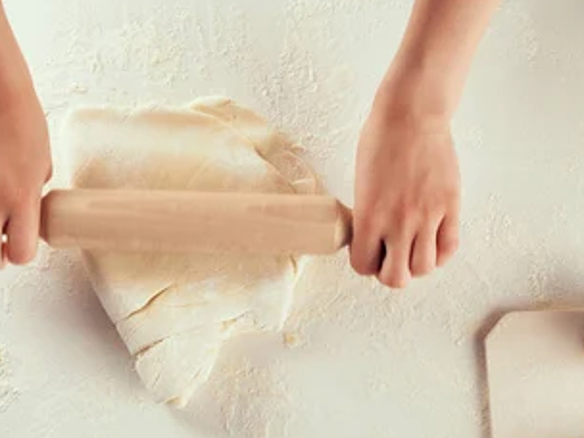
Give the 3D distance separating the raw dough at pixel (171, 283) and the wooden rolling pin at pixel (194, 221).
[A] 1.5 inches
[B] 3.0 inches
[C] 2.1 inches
[B]

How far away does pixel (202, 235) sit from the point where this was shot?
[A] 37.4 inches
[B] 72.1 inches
[A]

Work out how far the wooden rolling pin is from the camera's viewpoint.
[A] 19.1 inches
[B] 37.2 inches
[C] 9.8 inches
[B]

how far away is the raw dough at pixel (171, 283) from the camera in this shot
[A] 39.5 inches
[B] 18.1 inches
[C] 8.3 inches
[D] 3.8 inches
[A]

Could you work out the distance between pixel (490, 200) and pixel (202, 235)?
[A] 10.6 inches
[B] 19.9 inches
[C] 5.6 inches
[A]

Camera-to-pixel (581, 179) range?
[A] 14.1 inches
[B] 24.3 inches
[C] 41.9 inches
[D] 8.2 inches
[C]

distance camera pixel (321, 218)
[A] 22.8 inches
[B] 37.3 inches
[B]

